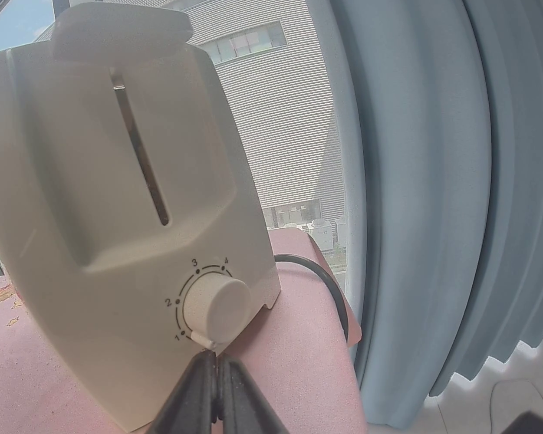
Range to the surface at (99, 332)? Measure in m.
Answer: 0.054 m.
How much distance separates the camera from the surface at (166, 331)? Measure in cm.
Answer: 7.4 cm.
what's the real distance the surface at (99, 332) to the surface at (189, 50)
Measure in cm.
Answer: 12.5 cm.
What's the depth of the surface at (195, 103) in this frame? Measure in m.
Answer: 0.094 m.
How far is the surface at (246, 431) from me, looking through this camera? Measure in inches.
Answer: 1.8 in.
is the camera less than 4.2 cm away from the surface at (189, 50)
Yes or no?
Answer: No.
